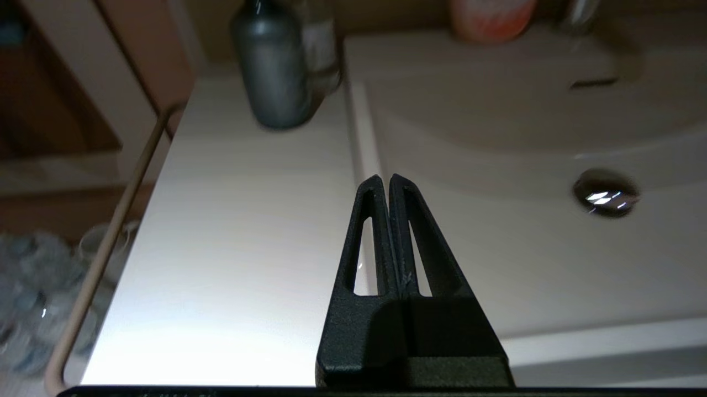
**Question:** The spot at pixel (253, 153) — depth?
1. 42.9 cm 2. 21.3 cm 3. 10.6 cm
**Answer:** 1. 42.9 cm

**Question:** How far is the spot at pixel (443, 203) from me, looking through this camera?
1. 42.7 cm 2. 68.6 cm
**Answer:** 1. 42.7 cm

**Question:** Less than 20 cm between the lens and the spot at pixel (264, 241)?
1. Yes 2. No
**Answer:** 2. No

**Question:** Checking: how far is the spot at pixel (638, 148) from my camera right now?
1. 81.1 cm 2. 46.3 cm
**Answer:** 2. 46.3 cm

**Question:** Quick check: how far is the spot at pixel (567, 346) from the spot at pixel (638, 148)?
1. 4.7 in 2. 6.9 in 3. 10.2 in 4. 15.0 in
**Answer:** 4. 15.0 in

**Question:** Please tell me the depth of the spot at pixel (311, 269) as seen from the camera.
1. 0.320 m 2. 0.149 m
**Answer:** 1. 0.320 m

